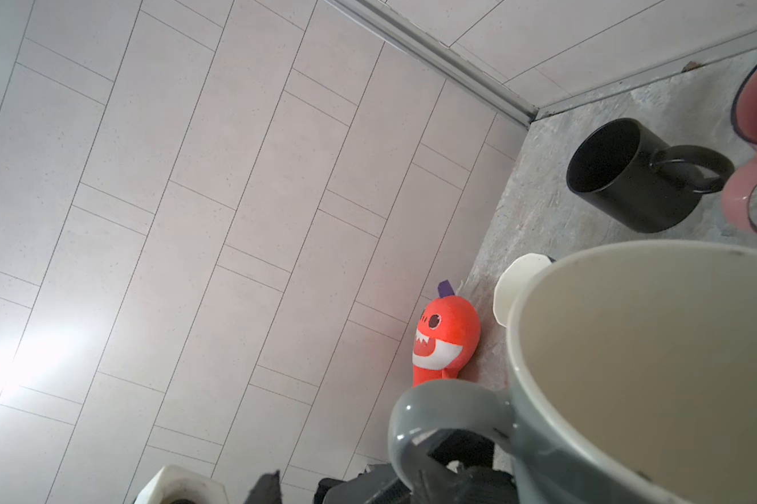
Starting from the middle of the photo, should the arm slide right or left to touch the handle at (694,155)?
Right

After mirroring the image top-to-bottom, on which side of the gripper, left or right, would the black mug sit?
Right

